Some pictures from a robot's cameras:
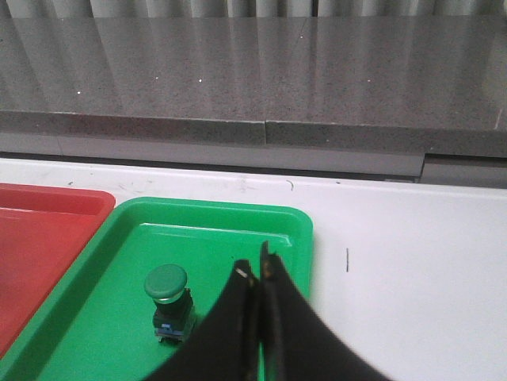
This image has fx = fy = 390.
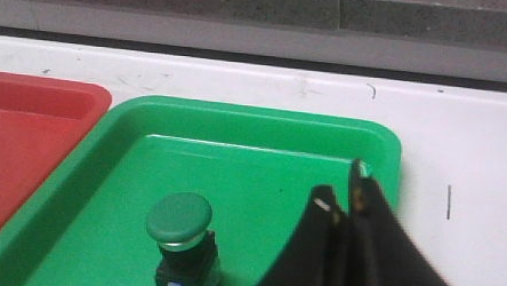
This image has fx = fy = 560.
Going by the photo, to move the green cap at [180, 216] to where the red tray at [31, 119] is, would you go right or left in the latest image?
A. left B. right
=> A.
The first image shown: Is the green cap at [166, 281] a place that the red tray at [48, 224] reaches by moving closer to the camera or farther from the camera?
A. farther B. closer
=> B.
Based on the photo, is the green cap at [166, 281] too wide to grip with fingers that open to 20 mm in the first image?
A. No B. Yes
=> B.
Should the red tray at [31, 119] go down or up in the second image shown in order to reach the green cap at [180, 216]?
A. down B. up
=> A.
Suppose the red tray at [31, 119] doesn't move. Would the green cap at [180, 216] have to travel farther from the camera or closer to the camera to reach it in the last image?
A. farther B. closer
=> A.
